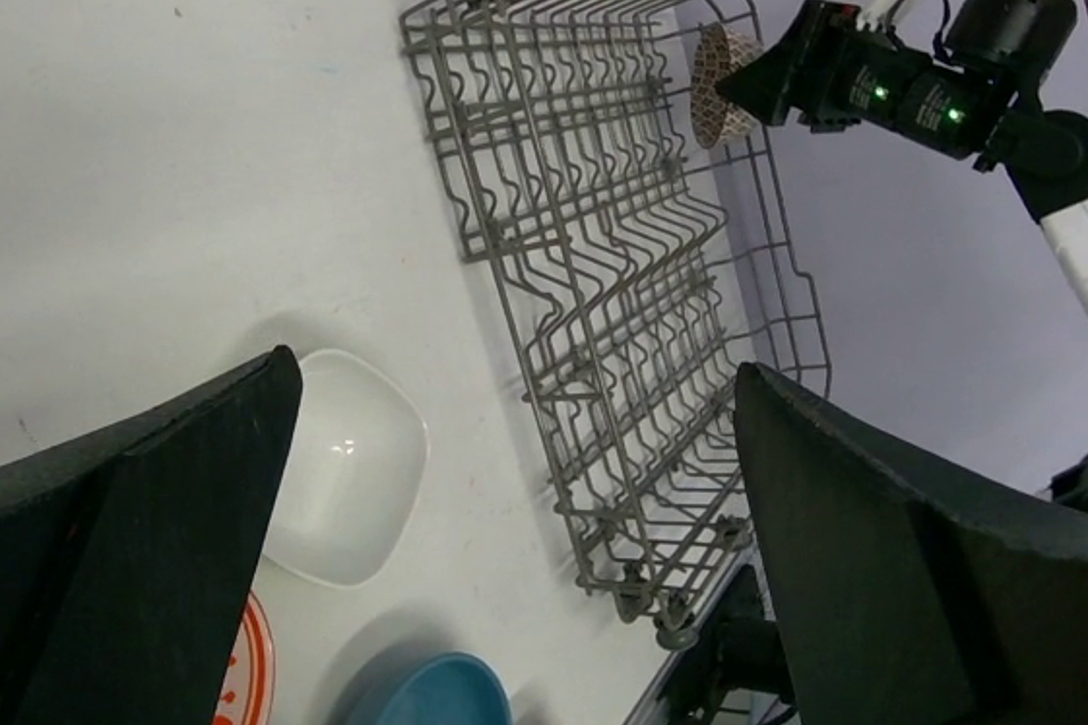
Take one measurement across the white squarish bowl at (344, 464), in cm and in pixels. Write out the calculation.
Physical span ≈ 10.7 cm
Edge pixels: (328, 586), (371, 366)
Span in pixels = √((371 − 328)² + (586 − 366)²) = 224 px
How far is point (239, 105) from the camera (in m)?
0.39
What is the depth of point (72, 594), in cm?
8.0
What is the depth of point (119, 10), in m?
0.35
